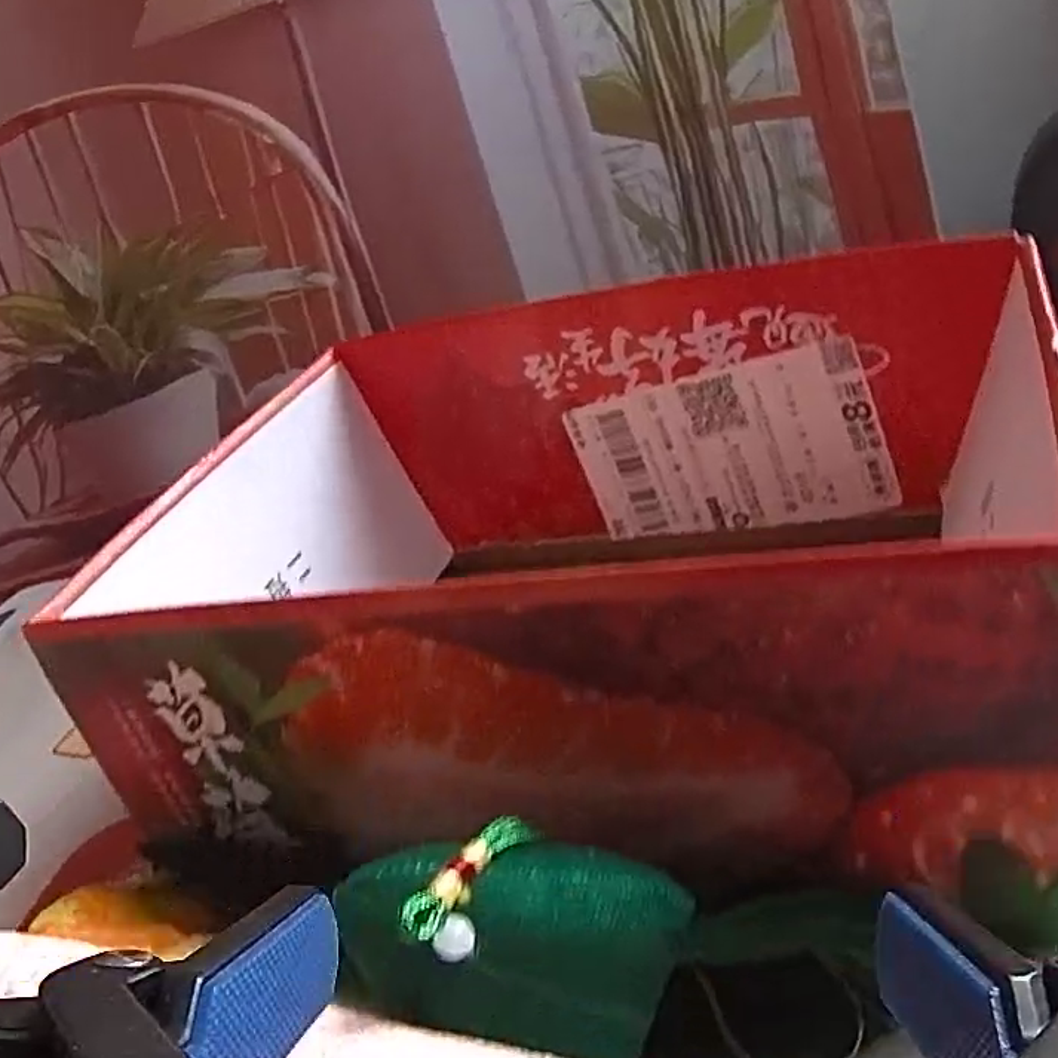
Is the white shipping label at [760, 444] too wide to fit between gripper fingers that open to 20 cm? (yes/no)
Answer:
No.
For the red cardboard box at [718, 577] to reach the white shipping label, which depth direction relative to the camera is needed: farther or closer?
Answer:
Farther.
